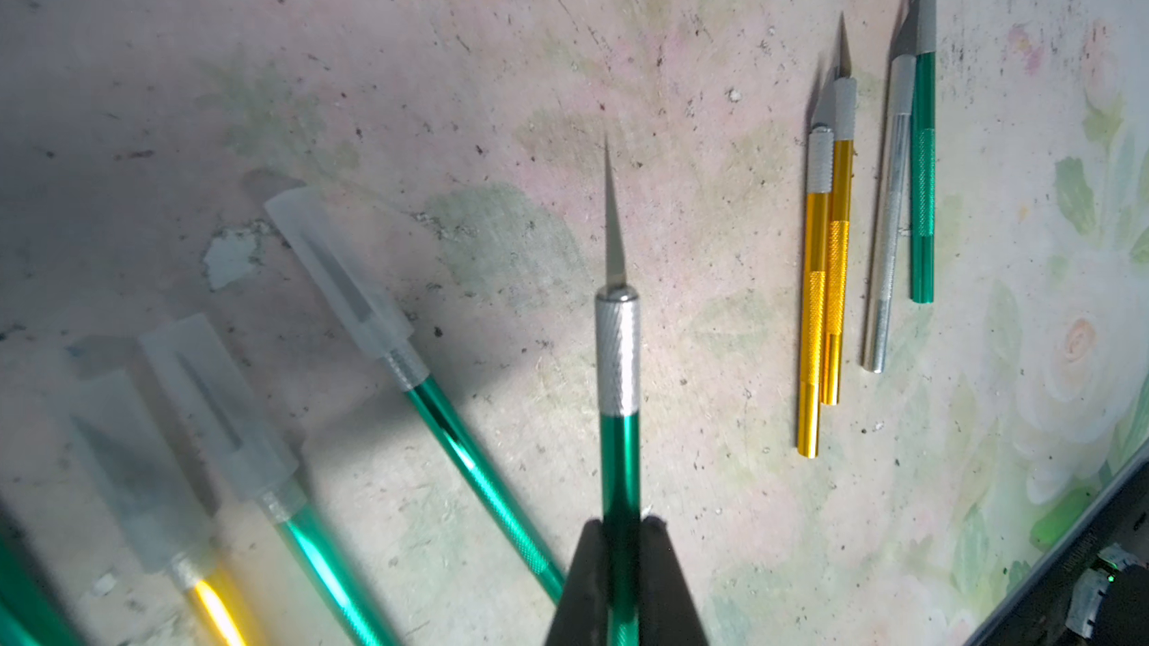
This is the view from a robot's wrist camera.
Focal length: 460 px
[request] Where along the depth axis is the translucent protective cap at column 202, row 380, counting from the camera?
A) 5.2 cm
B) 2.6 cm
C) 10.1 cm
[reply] C
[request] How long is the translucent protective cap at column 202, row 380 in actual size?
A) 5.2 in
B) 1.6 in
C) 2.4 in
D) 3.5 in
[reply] B
